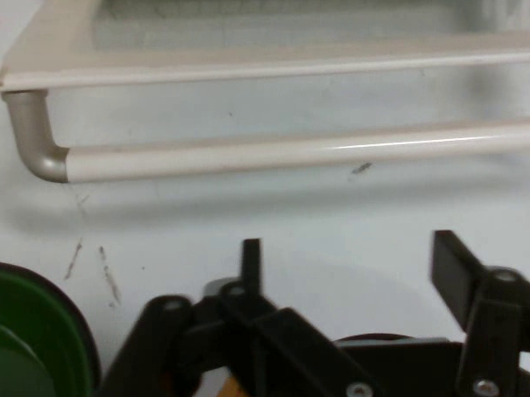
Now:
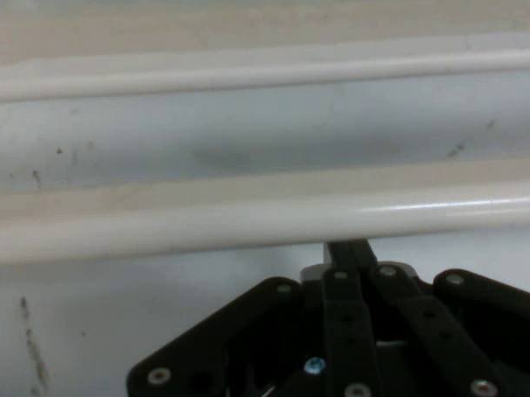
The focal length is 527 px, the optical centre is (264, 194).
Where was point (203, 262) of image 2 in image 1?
[221, 224]
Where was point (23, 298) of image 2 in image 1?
[101, 247]
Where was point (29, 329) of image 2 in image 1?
[106, 266]
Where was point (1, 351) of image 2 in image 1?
[87, 280]
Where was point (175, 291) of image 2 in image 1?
[203, 242]
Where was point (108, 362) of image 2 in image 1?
[160, 285]
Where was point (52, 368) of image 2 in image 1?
[122, 290]
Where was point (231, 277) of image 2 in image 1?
[241, 233]
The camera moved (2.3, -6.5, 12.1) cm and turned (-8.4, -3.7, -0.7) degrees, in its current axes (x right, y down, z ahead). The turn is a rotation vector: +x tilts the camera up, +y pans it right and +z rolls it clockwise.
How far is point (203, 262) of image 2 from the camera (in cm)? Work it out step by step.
Same point in image 1: (221, 224)
Lens distortion: small
Corrected for the turn = (221, 224) rotated by (8.4, 3.7, 0.7) degrees = (255, 146)
Disparity in y = 146 - 262 = -116 px
Pixels from centre = 146 - 194 = -48 px
Depth = (focal length * move down - pixels from centre * move ahead) / disparity = (527 * (-6.5) - (-48) * 12.1) / (-116) = (-3425.5 - (-580.8)) / (-116) = -2844.7 / (-116) = 24.5 cm
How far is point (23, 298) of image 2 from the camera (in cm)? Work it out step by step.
Same point in image 1: (101, 247)
Lens distortion: small
Corrected for the turn = (101, 247) rotated by (8.4, 3.7, 0.7) degrees = (138, 168)
Disparity in y = 168 - 298 = -130 px
Pixels from centre = 168 - 194 = -26 px
Depth = (focal length * move down - pixels from centre * move ahead) / disparity = (527 * (-6.5) - (-26) * 12.1) / (-130) = (-3425.5 - (-314.6)) / (-130) = -3110.9 / (-130) = 23.9 cm
